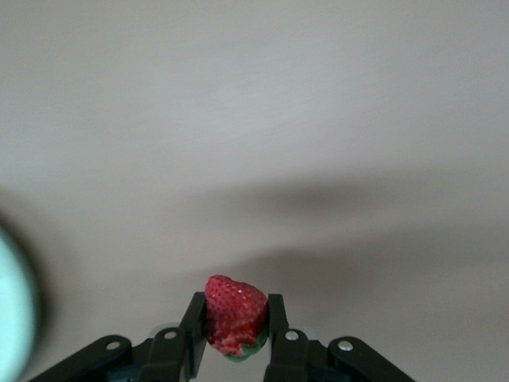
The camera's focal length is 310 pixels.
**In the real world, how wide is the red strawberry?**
about 0.029 meters

